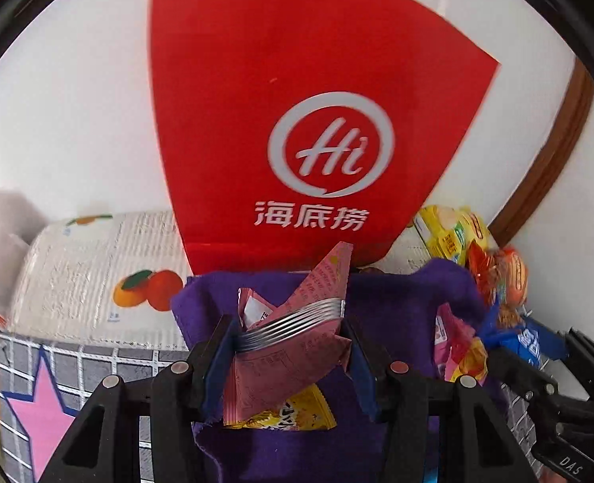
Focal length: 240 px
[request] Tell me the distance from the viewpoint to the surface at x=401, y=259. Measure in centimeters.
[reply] 31.9 cm.
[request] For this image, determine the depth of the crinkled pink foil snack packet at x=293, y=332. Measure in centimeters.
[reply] 9.1 cm.
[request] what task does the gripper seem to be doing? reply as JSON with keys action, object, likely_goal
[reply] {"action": "holding", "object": "pink printed packet", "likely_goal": "picking up or moving snack packets, final destination unclear"}
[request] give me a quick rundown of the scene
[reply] A black two-finger gripper is holding a pink printed packet over a purple cloth, with a yellow packet lying just below it. A red bag with a white Hi logo stands behind, and more colorful snack packets sit to the right. The surface around has a grey and white grid pattern with a pink star at the left.
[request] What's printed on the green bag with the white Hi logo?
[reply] The bag with the Hi logo is red, not green, and it has white Chinese characters (海底捞) under the logo.
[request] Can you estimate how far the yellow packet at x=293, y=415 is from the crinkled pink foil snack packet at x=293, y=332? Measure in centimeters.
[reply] 8.2 cm.
